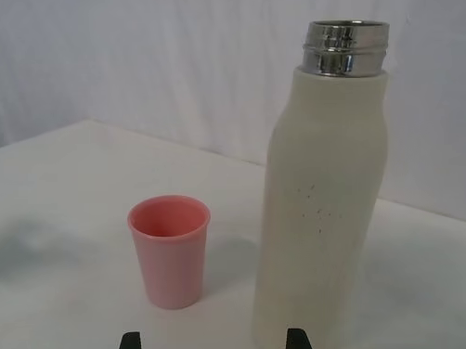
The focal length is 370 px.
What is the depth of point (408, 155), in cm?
44.2
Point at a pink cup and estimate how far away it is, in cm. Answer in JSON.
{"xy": [170, 251], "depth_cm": 28.1}
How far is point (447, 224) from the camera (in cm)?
43.5
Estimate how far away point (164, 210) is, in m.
0.330
